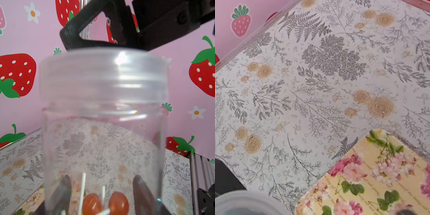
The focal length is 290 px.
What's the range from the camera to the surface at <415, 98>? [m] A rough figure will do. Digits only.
0.60
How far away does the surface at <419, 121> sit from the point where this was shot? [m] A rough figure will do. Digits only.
0.58
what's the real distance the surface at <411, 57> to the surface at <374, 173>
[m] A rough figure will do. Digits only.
0.24
